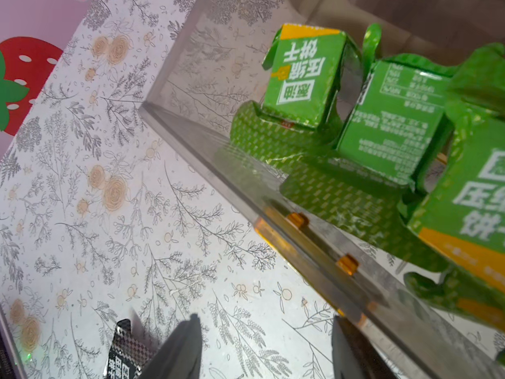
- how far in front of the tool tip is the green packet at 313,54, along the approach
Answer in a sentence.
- Depth-wise, along the approach, the green packet at 313,54 lies in front of the fingers by 8.1 centimeters.
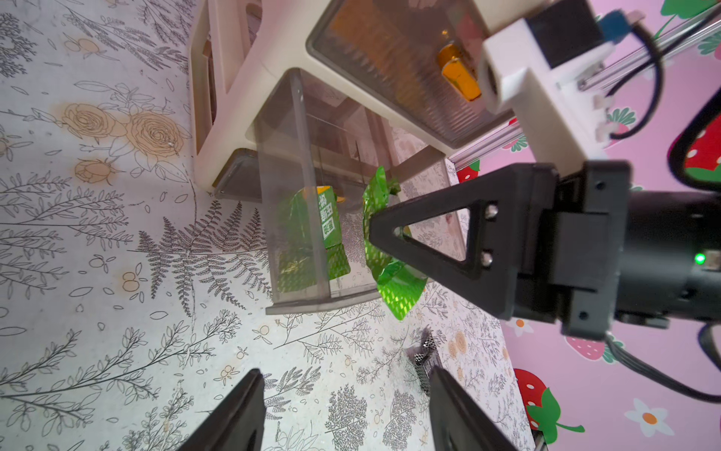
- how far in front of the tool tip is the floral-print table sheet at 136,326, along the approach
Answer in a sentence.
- Depth-wise, along the approach, the floral-print table sheet at 136,326 lies in front of the fingers by 6.5 centimeters.
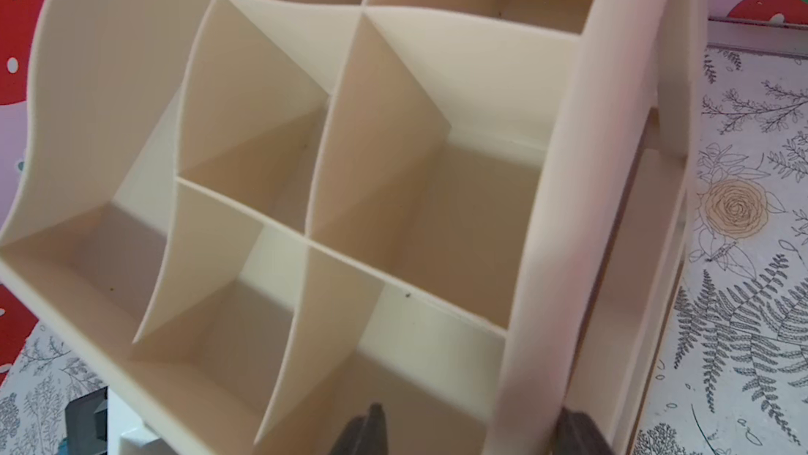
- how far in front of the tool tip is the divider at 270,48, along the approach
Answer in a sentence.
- Depth-wise, along the approach, the divider at 270,48 lies in front of the fingers by 9.7 centimeters.
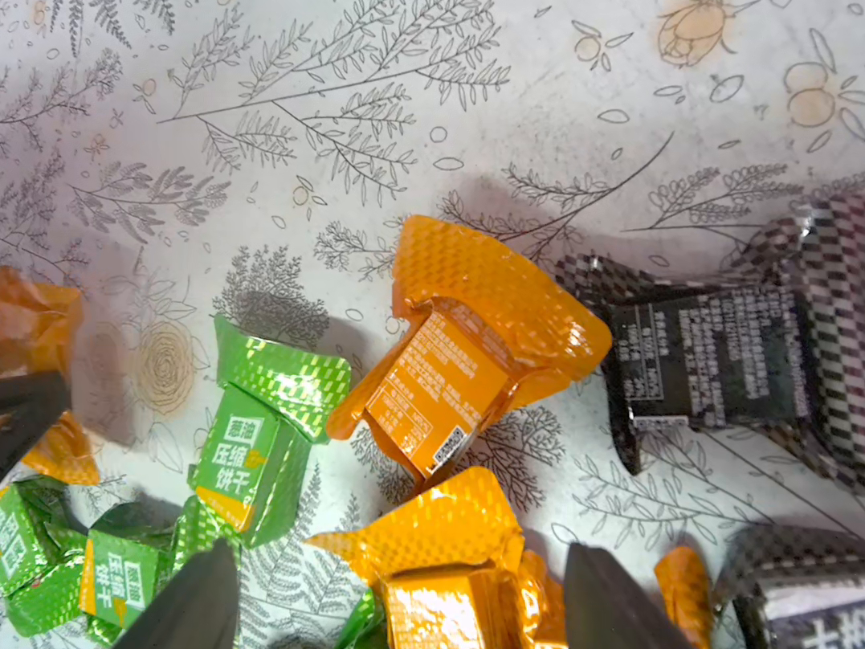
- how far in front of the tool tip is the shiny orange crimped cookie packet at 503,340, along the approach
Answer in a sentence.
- Depth-wise, along the approach, the shiny orange crimped cookie packet at 503,340 lies in front of the fingers by 7.9 centimeters.
